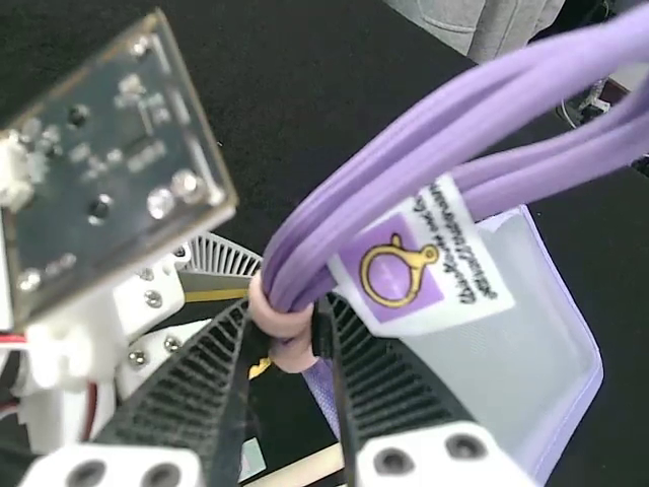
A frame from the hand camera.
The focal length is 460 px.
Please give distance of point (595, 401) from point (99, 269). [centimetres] 32.8 centimetres
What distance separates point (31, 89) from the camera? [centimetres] 30.9 centimetres
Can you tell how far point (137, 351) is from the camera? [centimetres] 12.7 centimetres
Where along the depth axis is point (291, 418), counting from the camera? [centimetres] 25.8 centimetres
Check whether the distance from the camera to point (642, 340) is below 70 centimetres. Yep
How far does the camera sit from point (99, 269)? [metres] 0.095 metres
